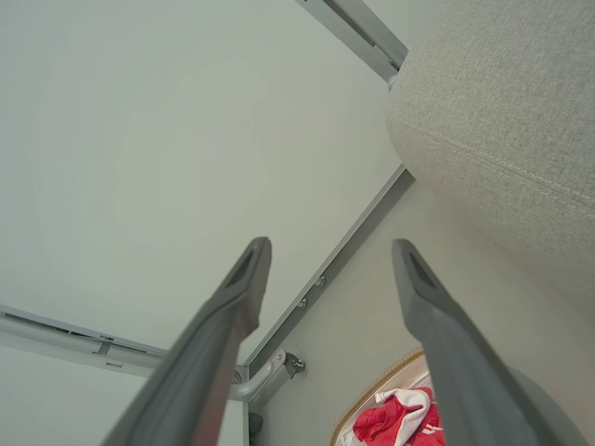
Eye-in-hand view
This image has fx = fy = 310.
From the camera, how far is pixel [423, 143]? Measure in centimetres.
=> 32.9
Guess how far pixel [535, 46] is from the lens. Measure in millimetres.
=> 203
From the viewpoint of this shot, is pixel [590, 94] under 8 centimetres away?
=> no
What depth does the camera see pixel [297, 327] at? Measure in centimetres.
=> 99.1
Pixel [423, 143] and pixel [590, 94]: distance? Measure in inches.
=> 6.8
